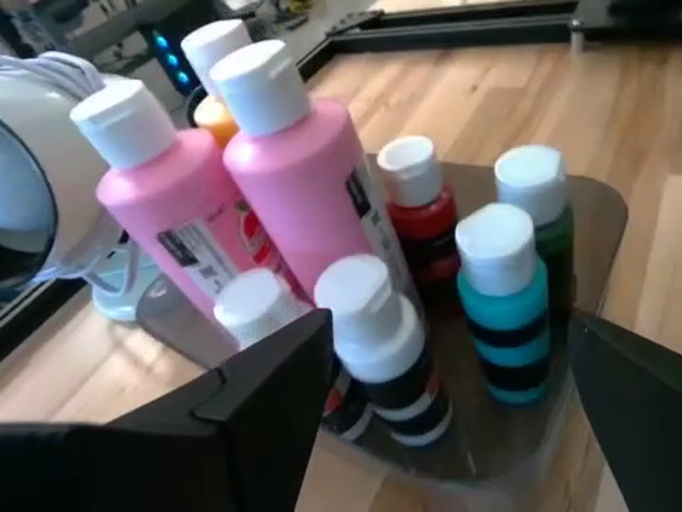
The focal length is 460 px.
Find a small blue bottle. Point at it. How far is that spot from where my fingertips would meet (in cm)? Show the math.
Where the fingertips would meet: at (453, 340), depth ≈ 11.0 cm
Small blue bottle: at (503, 293), depth ≈ 16.2 cm
Forward = object depth - fingertip depth = 16.2 - 11.0 = 5.2 cm
Right of the fingertips ≈ 2.2 cm
Down from the fingertips ≈ -0.7 cm
Total distance = √(forward² + right² + down²) = √(5.2² + 2.2² + (-0.7)²) = 5.7 cm
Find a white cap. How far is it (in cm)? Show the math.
Pixel: (495, 233)
Opposite edges: (491, 203), (500, 294)
Span in pixels = √((500 - 491)² + (294 - 203)²) = 91 px
Physical span ≈ 3.2 cm
Depth = focal length × physical span / span in pixels = 460 × 3.2 / 91 = 16.2 cm
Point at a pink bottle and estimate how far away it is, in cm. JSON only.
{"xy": [296, 164], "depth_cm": 15.4}
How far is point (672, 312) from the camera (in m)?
0.228
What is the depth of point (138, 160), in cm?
16.4
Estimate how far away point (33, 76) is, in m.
0.239
